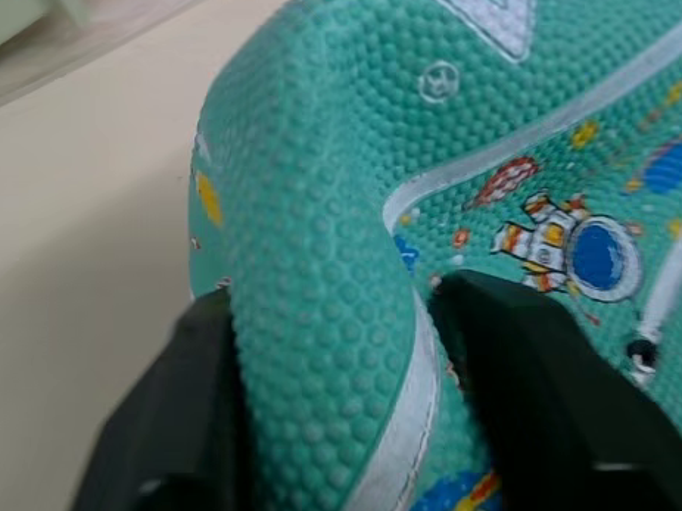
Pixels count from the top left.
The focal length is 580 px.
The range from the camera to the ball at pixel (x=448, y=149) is 88 mm.
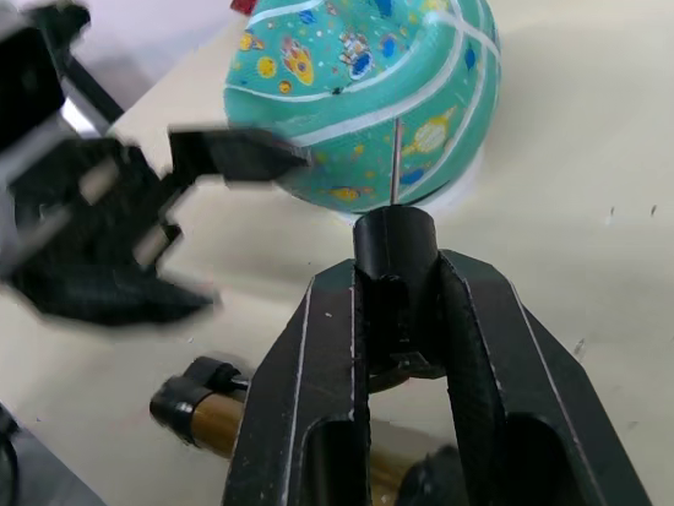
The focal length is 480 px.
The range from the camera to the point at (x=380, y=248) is 90 mm.
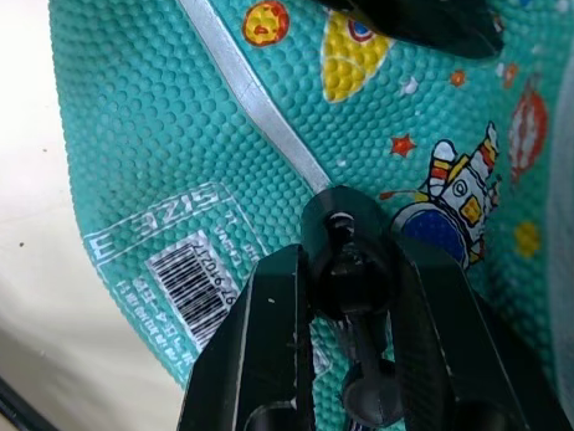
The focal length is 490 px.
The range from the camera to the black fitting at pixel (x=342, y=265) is 88 mm.
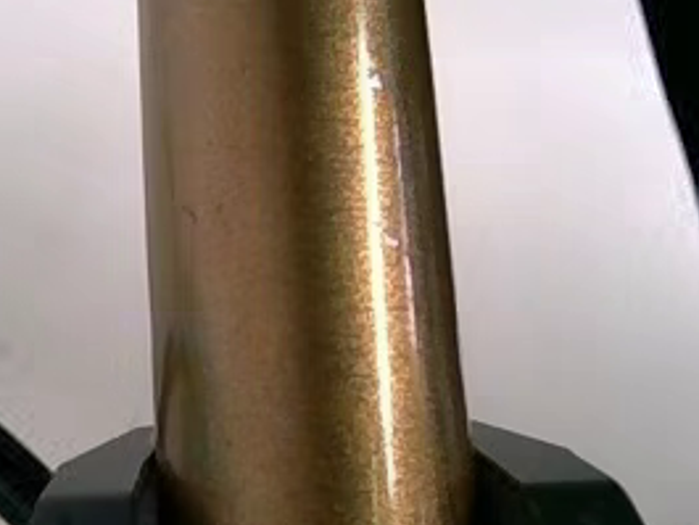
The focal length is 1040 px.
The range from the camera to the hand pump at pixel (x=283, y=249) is 77 mm.
